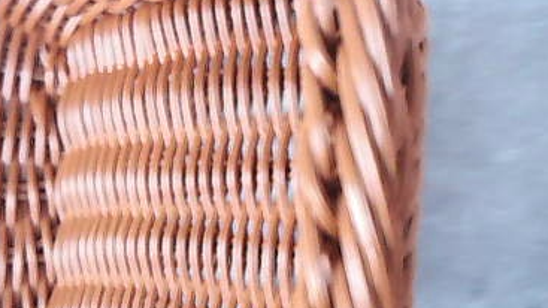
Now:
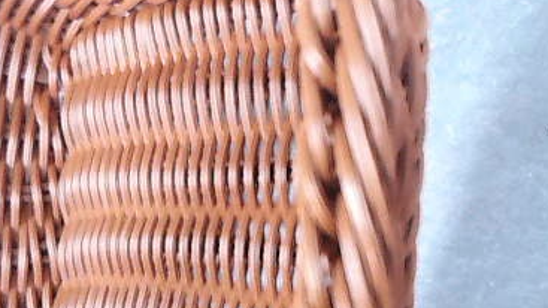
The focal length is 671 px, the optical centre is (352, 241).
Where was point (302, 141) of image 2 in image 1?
moved
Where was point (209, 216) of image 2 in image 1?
moved
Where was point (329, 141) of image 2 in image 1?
moved
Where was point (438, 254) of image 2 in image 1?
out of view
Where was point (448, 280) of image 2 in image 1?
out of view
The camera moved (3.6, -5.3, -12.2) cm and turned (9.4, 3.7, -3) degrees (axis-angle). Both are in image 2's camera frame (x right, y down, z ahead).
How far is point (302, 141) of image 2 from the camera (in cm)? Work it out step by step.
Same point in image 1: it moved, so can't triangulate
Estimated depth: about 10.0 cm
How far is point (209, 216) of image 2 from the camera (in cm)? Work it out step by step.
Same point in image 1: it moved, so can't triangulate
Estimated depth: about 20.2 cm
